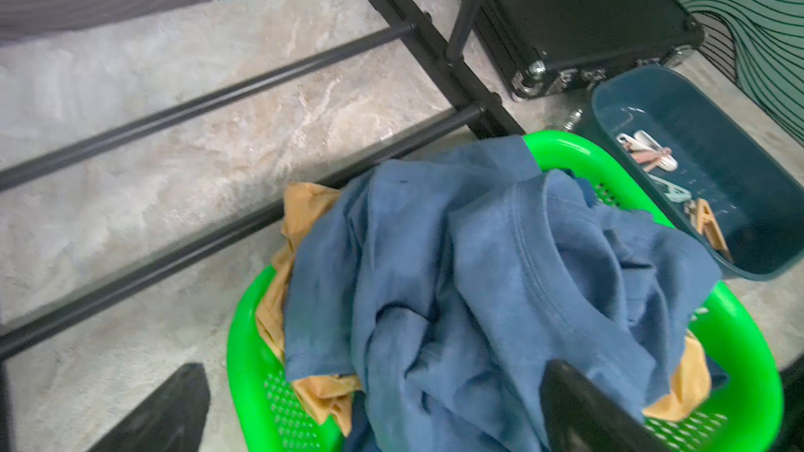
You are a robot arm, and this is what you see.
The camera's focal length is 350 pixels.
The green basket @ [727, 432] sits 12.9 inches from the gripper's fingertips.
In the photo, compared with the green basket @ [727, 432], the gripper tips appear higher.
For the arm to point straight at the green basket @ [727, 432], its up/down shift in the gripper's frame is 7.2 inches down.
